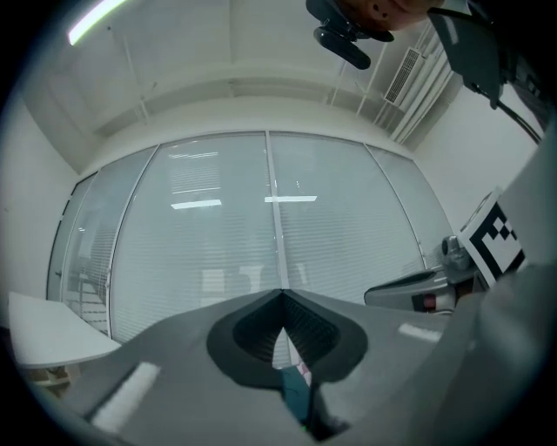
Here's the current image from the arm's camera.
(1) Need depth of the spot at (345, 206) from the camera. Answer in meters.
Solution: 0.765
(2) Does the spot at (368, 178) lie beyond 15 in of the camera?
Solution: yes
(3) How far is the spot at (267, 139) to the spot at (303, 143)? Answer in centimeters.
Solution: 30.3
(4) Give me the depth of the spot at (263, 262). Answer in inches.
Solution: 22.7
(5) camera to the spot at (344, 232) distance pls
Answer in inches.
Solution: 27.2
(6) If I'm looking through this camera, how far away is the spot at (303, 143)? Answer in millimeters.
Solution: 1009
